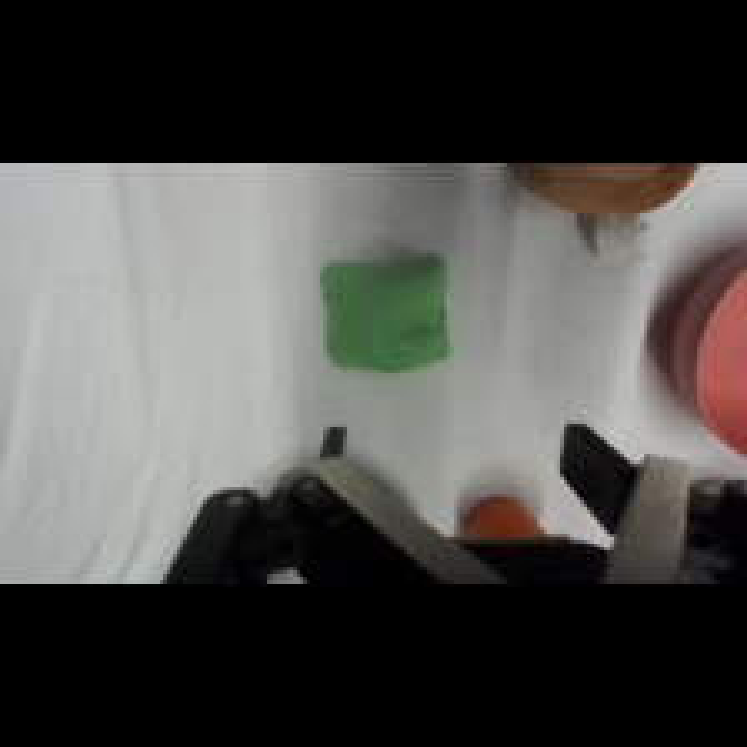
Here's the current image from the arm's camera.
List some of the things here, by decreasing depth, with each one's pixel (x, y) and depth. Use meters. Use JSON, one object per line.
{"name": "pink bowl", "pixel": [711, 331], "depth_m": 0.317}
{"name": "green cloth", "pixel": [388, 318], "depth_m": 0.291}
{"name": "brown wooden bowl", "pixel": [578, 195], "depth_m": 0.242}

